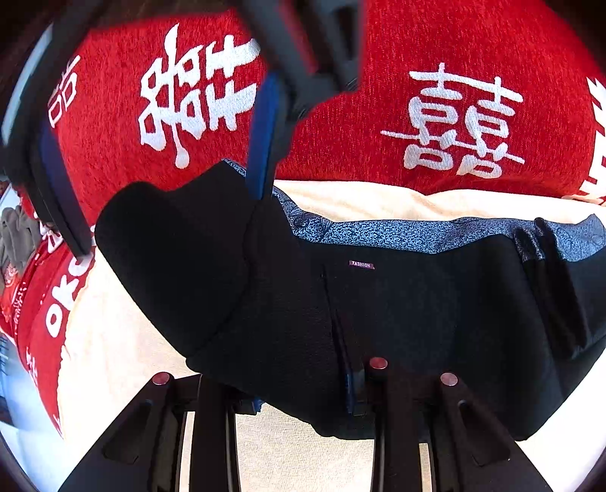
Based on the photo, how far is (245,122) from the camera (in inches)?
10.27

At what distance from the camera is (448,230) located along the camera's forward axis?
0.223m

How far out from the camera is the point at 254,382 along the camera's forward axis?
0.071 metres

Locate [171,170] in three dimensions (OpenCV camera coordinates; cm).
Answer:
(-21.2, -13.9, 31.6)

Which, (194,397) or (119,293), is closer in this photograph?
(194,397)

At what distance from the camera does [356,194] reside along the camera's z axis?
0.284m

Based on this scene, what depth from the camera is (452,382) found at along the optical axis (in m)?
0.064

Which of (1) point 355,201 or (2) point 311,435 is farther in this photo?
(1) point 355,201

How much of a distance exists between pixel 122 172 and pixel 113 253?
42.2 cm

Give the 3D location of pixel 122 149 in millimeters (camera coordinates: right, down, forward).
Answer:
(-320, -190, 290)

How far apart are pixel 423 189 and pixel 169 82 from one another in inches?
15.53

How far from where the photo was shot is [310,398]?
7.8 cm

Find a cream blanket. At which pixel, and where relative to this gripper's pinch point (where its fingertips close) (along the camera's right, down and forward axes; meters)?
(114, 341), offset (-0.249, 0.075, 0.088)

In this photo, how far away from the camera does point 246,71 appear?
0.216 m

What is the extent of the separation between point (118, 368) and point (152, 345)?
72mm

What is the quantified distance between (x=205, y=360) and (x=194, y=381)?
22 mm

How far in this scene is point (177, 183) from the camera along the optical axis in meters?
0.334

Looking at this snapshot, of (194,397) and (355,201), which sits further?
(355,201)
